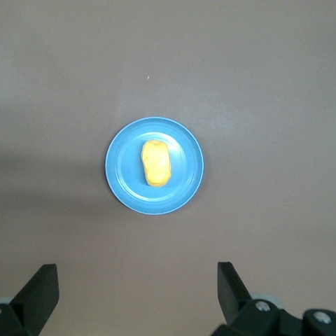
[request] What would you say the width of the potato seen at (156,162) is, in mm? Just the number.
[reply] 52
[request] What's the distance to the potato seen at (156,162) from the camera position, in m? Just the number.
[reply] 0.51
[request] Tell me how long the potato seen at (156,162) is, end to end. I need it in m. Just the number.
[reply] 0.09
